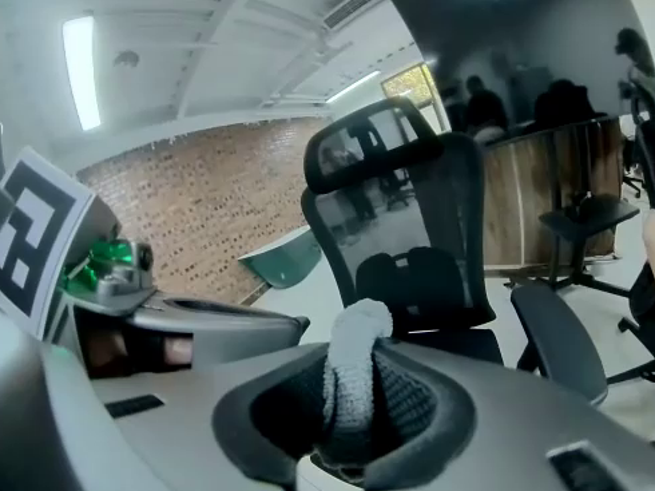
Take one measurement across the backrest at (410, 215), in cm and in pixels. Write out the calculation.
Real size ≈ 47.0 cm
Endpoints: (309, 223), (481, 210)
Size in pixels = √((481 - 309)² + (223 - 210)²) = 172 px
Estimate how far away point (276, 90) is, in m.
2.742
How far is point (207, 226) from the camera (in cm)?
240.4
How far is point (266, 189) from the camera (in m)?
3.118
